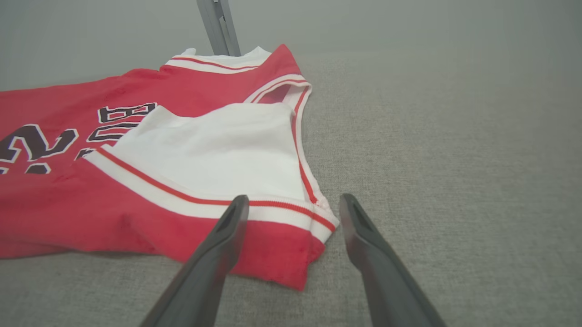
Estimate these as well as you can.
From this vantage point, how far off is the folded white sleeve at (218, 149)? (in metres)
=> 0.151 m
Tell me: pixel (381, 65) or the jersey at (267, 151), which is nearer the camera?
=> The jersey at (267, 151)
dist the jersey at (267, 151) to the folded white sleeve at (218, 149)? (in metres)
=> 0.034 m
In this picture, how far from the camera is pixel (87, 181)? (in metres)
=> 0.135 m
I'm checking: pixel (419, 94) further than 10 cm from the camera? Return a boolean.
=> True
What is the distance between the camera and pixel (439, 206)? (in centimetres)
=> 12.8 cm
